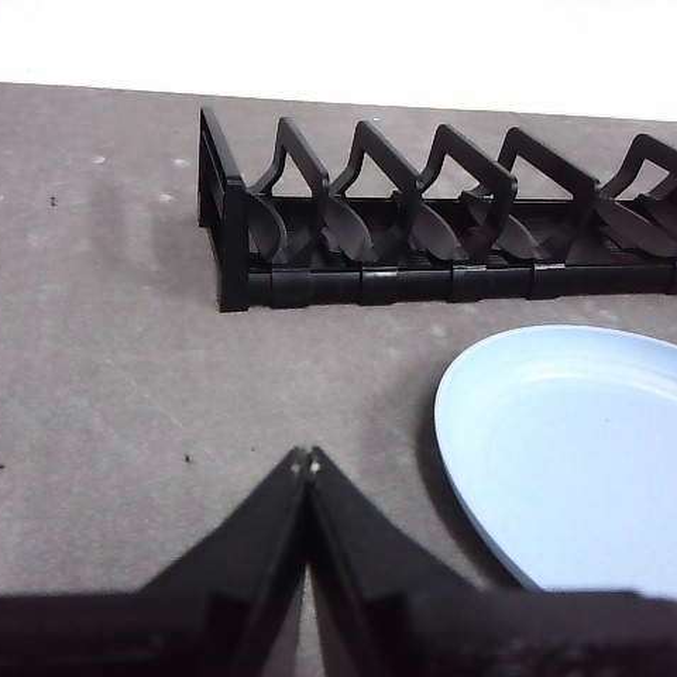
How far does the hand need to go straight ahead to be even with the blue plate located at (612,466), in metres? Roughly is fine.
0.14 metres
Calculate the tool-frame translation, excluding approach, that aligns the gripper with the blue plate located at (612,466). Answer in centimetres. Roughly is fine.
Right 14 centimetres, down 8 centimetres
